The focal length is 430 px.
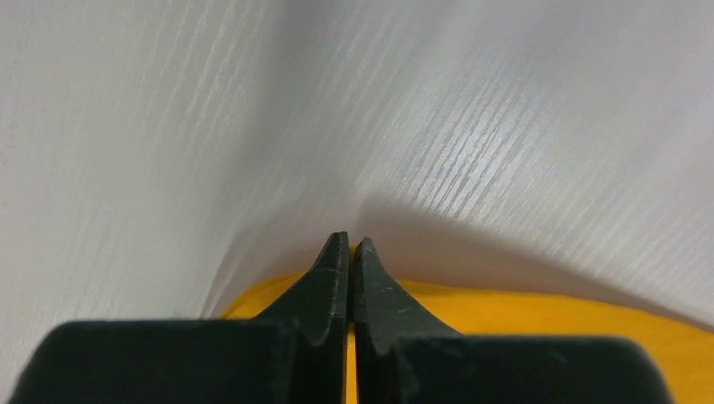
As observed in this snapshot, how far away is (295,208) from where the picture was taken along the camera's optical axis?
0.167 metres

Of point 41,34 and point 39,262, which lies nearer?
point 41,34

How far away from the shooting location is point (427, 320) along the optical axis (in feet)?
0.264

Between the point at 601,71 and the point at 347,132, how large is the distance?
0.091 m

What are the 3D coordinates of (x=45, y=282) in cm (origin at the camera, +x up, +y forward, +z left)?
(-3.5, 18.0, 13.5)

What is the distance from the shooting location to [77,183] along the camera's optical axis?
0.524 ft

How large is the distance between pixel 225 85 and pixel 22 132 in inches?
3.08

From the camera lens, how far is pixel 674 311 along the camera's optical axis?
0.195m

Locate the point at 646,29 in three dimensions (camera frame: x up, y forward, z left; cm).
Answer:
(5.7, 14.0, -9.6)

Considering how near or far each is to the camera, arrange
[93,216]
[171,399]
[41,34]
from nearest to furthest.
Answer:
[171,399] → [41,34] → [93,216]

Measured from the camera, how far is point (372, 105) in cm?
14.9

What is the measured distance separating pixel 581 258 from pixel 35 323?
244 mm

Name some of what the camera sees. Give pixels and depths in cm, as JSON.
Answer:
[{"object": "orange fabric", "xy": [566, 316], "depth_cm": 18.6}]

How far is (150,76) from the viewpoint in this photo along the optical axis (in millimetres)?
143

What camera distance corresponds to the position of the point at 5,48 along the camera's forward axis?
137 millimetres

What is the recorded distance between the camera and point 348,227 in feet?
0.561

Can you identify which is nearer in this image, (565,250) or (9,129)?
(9,129)

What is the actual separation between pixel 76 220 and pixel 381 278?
13.5 cm
